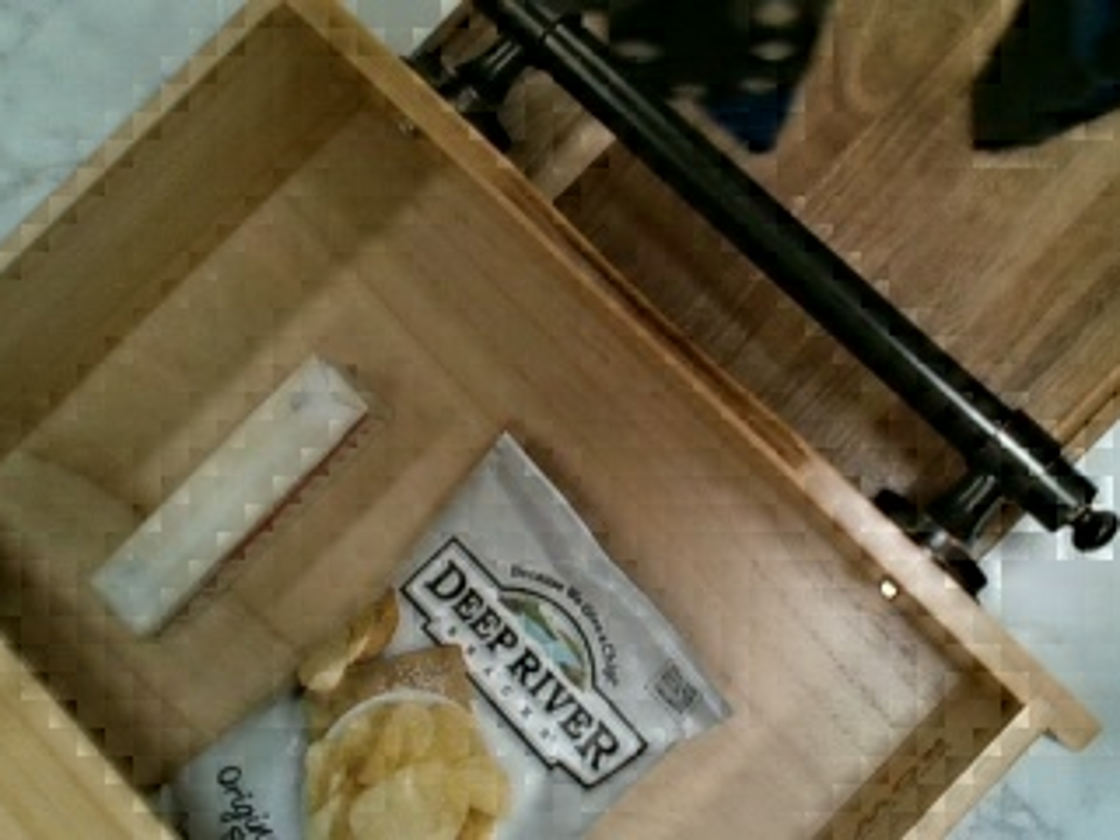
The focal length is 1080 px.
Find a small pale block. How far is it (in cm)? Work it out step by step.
Pixel: (288, 435)
Edges: (115, 613), (342, 380)
Apparent size = √((342 − 115)² + (613 − 380)²) = 325 px
True size ≈ 11.5 cm
Depth = focal length × true size / apparent size = 1080 × 11.5 / 325 = 38.2 cm
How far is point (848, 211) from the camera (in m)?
0.44
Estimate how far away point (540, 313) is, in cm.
42.6
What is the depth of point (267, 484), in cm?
39.1
